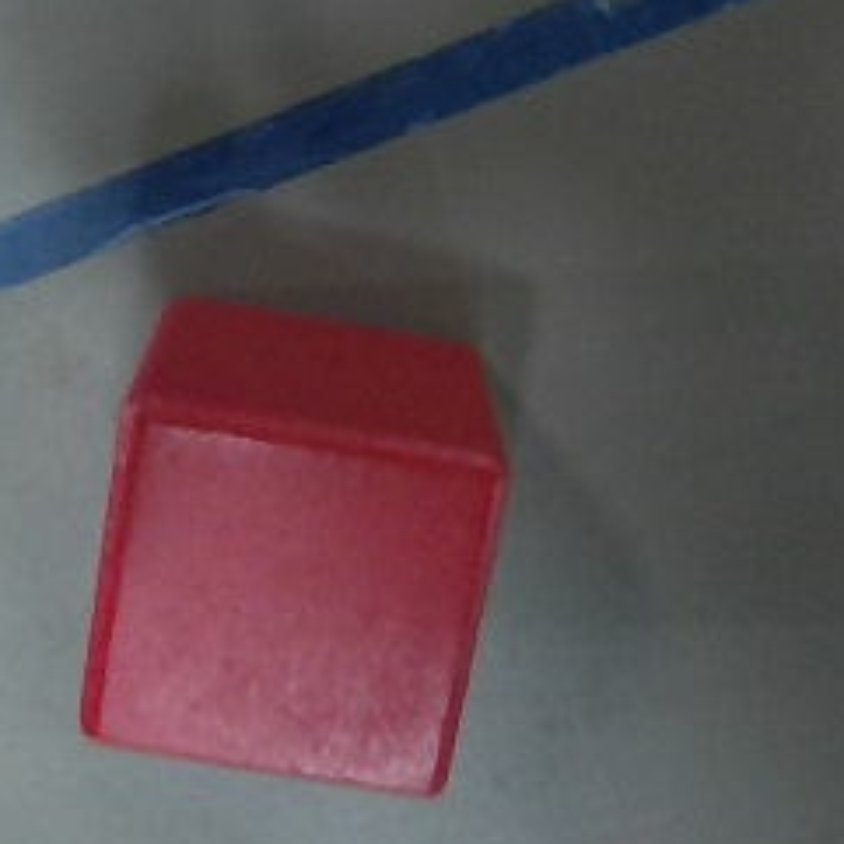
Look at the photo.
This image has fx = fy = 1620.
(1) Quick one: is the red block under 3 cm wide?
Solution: No.
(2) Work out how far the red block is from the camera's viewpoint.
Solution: Approximately 20.5 cm.
